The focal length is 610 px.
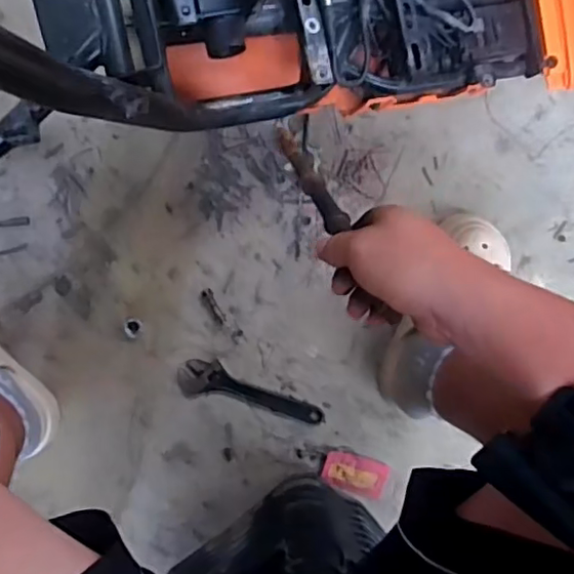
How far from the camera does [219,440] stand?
2.671 ft

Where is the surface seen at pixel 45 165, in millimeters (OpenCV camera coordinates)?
(-298, -150, 758)

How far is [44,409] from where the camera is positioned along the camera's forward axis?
2.481ft

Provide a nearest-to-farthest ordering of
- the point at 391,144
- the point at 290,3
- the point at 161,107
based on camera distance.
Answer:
the point at 161,107 → the point at 290,3 → the point at 391,144

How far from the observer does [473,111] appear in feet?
2.67

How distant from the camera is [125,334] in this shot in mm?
780

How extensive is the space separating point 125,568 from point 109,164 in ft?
1.63

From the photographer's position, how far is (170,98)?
0.56m

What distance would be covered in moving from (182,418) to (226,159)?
342 mm

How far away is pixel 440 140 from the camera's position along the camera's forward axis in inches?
32.07

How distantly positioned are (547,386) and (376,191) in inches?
20.53

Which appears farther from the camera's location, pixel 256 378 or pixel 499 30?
pixel 256 378

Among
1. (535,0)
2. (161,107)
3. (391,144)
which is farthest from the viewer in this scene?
(391,144)

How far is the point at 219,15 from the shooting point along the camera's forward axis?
1.917 ft

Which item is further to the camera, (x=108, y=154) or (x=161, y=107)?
(x=108, y=154)

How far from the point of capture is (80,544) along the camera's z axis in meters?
0.43

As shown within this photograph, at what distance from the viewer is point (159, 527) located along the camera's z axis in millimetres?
813

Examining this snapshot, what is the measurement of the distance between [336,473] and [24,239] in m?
0.51

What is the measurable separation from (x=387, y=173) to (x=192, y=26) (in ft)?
1.10

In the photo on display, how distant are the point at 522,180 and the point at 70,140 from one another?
0.59 m

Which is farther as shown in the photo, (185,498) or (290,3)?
(185,498)

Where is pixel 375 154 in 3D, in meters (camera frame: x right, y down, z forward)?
(0.116, -0.174, 0.803)

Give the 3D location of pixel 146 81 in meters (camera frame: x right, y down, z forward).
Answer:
(-0.135, -0.197, 0.588)
